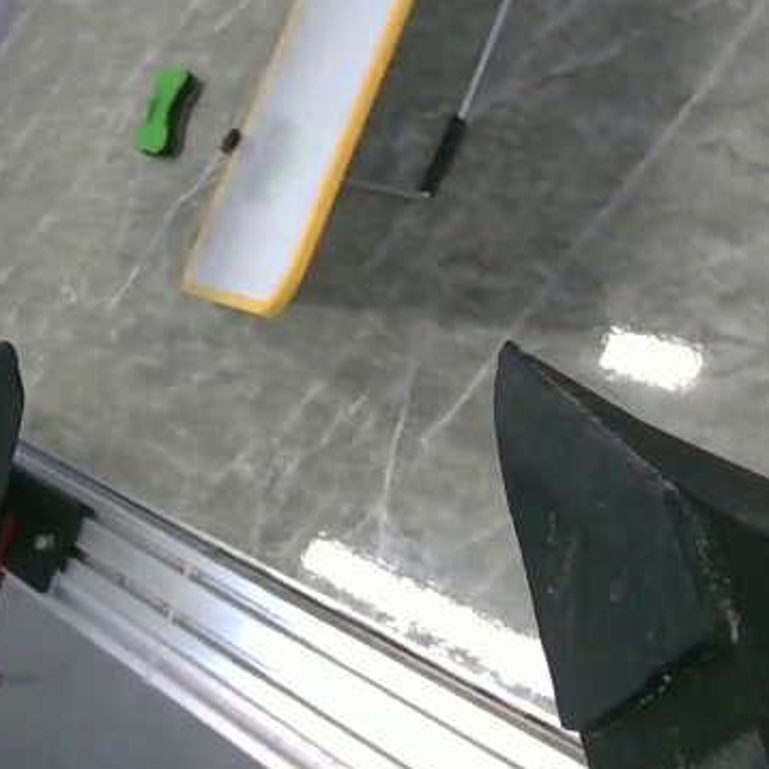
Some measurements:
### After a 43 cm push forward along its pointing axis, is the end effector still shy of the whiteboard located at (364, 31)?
No

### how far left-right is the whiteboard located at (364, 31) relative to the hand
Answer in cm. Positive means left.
-3.9

